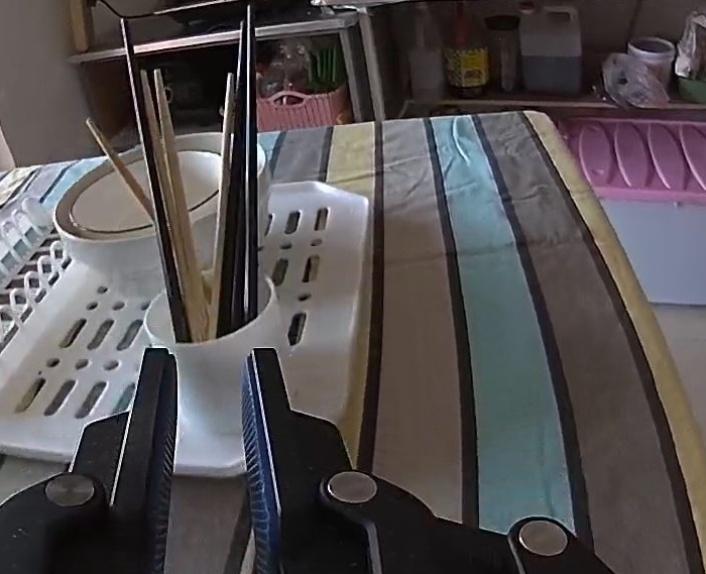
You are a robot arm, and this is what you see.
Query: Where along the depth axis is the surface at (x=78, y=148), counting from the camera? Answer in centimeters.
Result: roughly 142.2 cm
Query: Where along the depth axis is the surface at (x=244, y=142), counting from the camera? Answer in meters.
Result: roughly 0.322 m
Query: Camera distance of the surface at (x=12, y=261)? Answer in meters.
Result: roughly 0.478 m
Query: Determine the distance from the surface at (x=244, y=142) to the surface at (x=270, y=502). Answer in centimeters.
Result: roughly 26.9 cm
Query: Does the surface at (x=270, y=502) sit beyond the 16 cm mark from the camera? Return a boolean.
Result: false
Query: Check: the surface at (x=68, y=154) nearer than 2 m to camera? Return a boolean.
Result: true
